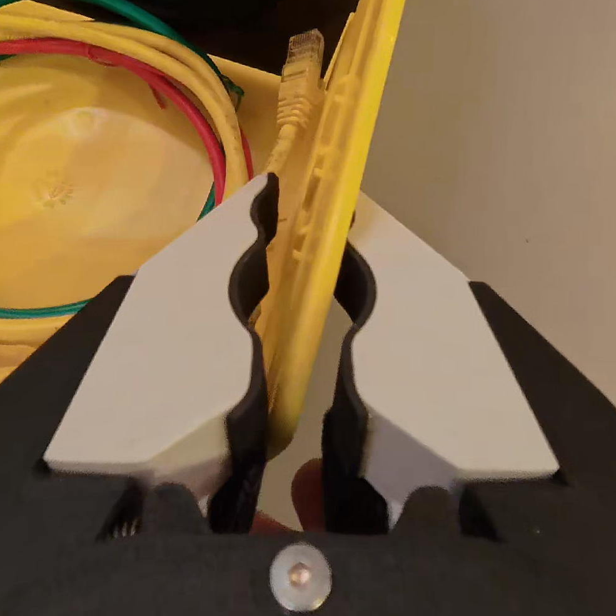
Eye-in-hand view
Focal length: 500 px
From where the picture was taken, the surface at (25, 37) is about seven inches away.
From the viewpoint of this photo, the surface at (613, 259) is nine inches away.
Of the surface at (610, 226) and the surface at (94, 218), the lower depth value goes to the surface at (94, 218).
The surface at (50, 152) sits eight inches from the camera.
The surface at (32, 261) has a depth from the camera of seven inches.
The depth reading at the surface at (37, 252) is seven inches.
